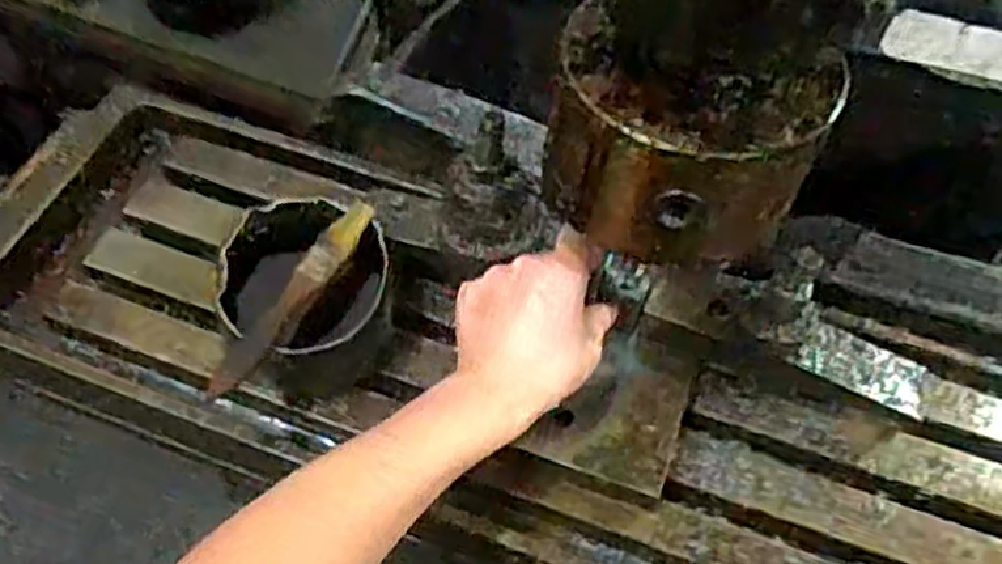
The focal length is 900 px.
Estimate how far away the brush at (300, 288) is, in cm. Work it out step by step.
Edge pixels: (373, 208), (211, 397)
Physical span across the line of sight ~ 14.5 cm
Apparent span = sqrt((373 - 211)**2 + (397 - 208)**2) = 249 px
Distance = focal length * physical span / apparent span = 900 * 14.5 / 249 = 52.4 cm
